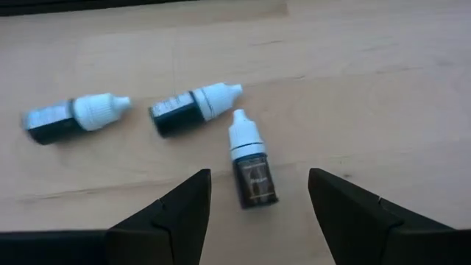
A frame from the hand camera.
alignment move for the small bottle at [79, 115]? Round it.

left 9 centimetres, up 2 centimetres

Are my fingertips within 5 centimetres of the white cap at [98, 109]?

no

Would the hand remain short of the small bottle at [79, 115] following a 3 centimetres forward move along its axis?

no

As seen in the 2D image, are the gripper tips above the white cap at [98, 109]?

no

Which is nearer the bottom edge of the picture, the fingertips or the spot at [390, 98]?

the fingertips

